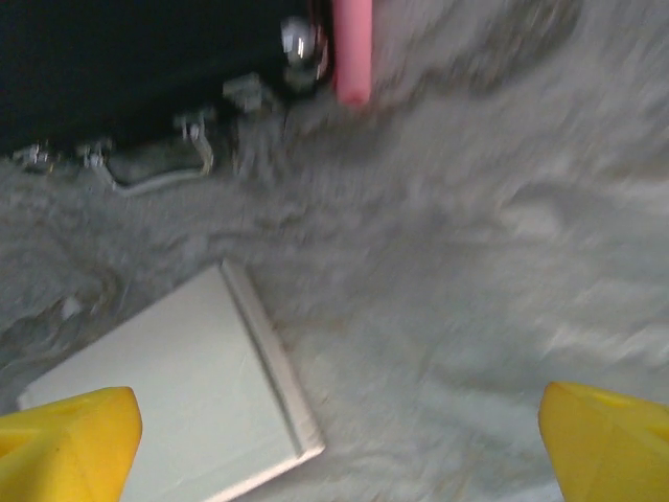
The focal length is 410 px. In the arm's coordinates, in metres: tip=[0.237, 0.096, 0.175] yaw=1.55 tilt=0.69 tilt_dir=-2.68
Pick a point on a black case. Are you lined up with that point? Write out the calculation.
Black case: at (100, 73)
Going straight down, the gripper lands at: (438, 348)
Offset right in the picture: about -0.205 m
Offset up in the picture: about 0.188 m
Picture right, in the arm's axes = (cos(yaw), sin(yaw)) = (cos(1.55), sin(1.55)) = (0.021, 1.000)
Picture up, in the arm's axes = (-sin(yaw), cos(yaw)) = (-1.000, 0.021)
Move = offset right * picture right + offset up * picture up = -0.205 * (0.021, 1.000) + 0.188 * (-1.000, 0.021) = (-0.192, -0.201) m
New position = tip + move = (0.237, 0.096) + (-0.192, -0.201) = (0.045, -0.105) m
Distance to move = sqrt((-0.192)^2 + (-0.201)^2) = 0.278 m
Lined up (within 0.02 m)? 0.278 >= 0.02, so no
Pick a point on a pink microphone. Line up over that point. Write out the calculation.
Pink microphone: at (351, 15)
Going straight down, the gripper lands at: (438, 348)
Offset right in the picture: about -0.037 m
Offset up in the picture: about 0.212 m
Picture right, in the arm's axes = (cos(yaw), sin(yaw)) = (cos(1.55), sin(1.55)) = (0.021, 1.000)
Picture up, in the arm's axes = (-sin(yaw), cos(yaw)) = (-1.000, 0.021)
Move = offset right * picture right + offset up * picture up = -0.037 * (0.021, 1.000) + 0.212 * (-1.000, 0.021) = (-0.213, -0.033) m
New position = tip + move = (0.237, 0.096) + (-0.213, -0.033) = (0.024, 0.063) m
Distance to move = sqrt((-0.213)^2 + (-0.033)^2) = 0.216 m
Lined up before moving (within 0.02 m)? 0.216 >= 0.02, so no
